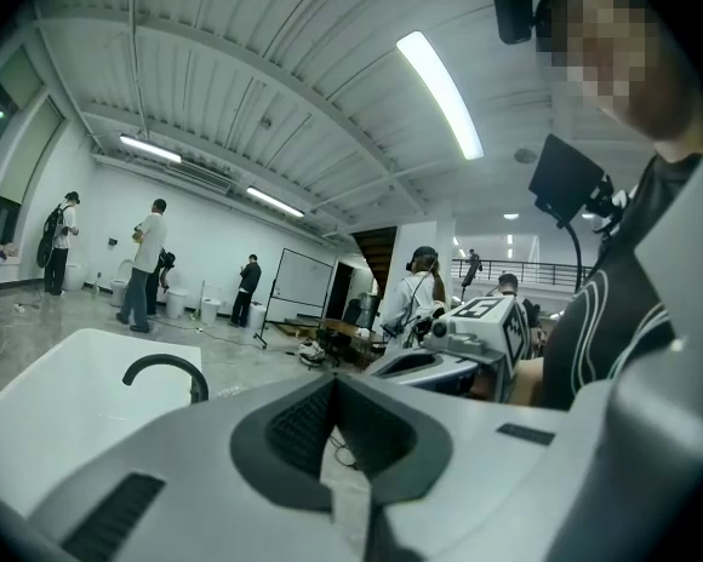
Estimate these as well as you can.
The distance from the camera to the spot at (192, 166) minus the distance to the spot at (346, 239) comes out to -2.45 m.
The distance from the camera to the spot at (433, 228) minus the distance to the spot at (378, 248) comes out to -0.76 m.
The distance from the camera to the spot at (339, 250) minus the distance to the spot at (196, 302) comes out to 1.80 m.
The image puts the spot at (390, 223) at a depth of 3.05 m.
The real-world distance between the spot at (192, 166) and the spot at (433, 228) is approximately 4.06 m.
